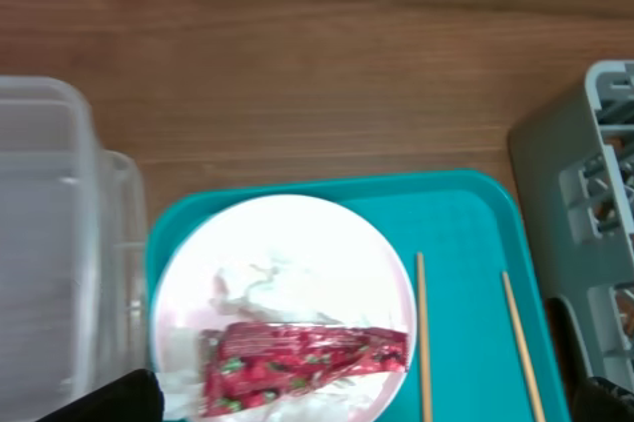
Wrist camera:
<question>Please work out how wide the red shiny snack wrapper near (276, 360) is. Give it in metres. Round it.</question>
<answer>0.04 metres.</answer>
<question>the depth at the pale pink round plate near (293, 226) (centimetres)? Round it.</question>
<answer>34 centimetres.</answer>
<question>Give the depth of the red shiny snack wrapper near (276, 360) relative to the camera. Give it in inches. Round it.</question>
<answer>11 inches.</answer>
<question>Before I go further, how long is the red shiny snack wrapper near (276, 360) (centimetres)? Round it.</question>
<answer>12 centimetres.</answer>
